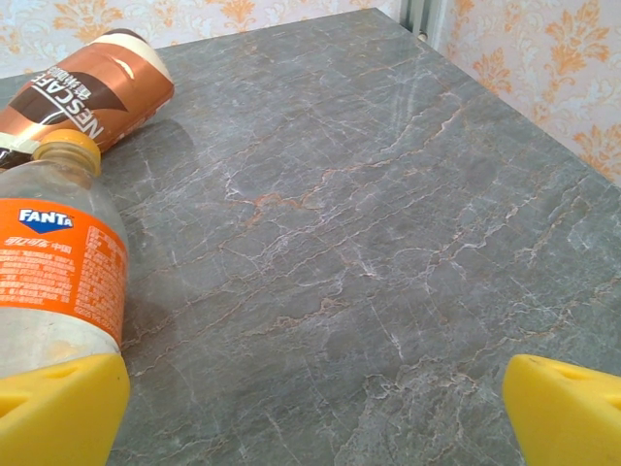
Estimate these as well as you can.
jaw tips to the orange label @ (63,259) forward along the approach axis (millimeters) ... 49
the orange label @ (63,259) side-to-side offset from the fingertips (millimeters; count right as positive) ... -91
the orange label @ (63,259) vertical offset from gripper line, gripper frame (millimeters; count up as positive) ... 4
